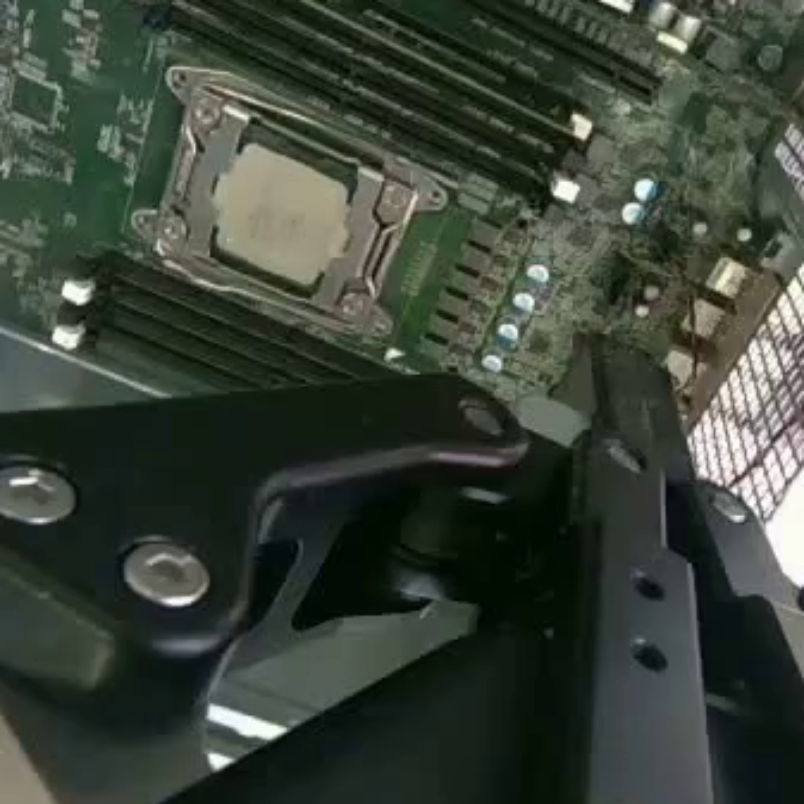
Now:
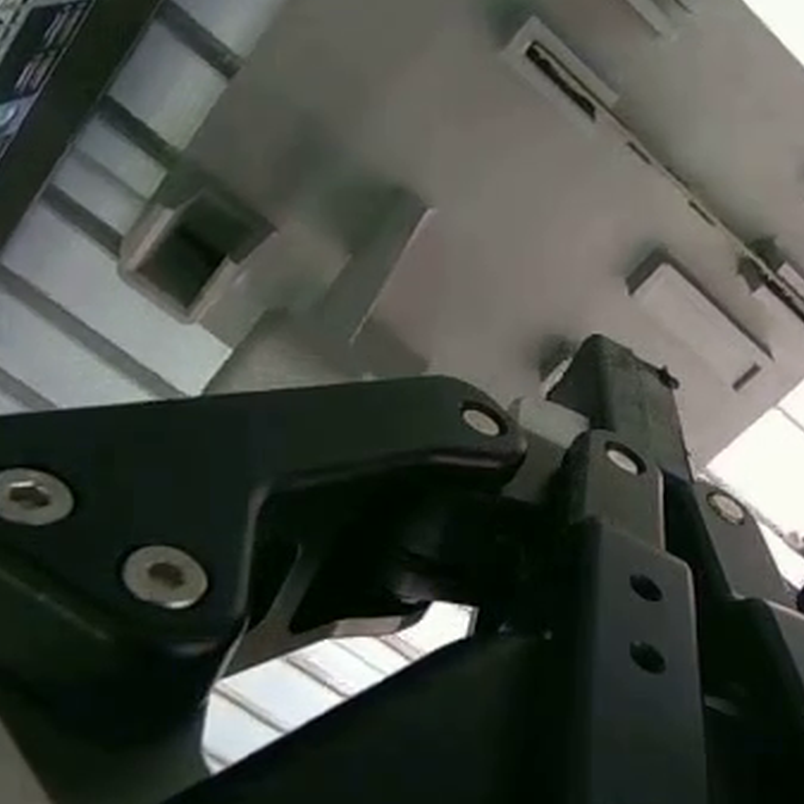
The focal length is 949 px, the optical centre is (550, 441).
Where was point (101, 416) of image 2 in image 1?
on the gripper
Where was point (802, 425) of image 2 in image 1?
out of view
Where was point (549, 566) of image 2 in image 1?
on the gripper
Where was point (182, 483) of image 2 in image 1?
on the gripper
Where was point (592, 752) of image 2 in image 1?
on the gripper
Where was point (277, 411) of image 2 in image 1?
on the gripper
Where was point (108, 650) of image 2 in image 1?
on the gripper
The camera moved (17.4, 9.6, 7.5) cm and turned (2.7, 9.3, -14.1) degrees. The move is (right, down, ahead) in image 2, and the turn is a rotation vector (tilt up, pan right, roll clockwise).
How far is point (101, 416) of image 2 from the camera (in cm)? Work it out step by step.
Match in image 1: it moves with the camera, so can't triangulate
Estimated depth: about 8.7 cm
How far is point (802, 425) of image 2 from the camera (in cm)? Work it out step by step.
Match in image 1: out of view, so can't triangulate
Estimated depth: about 36.9 cm
